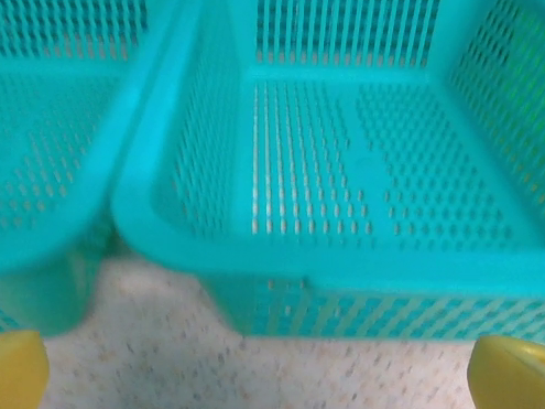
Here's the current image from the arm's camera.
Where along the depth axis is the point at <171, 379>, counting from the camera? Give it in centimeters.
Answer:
19.9
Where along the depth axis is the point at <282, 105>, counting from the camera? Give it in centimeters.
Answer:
37.6
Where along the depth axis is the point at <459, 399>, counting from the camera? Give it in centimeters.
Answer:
20.3
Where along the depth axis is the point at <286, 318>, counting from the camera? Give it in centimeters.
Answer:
18.1
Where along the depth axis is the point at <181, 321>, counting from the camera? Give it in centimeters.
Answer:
22.1
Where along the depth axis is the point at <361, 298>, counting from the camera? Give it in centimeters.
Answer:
16.1
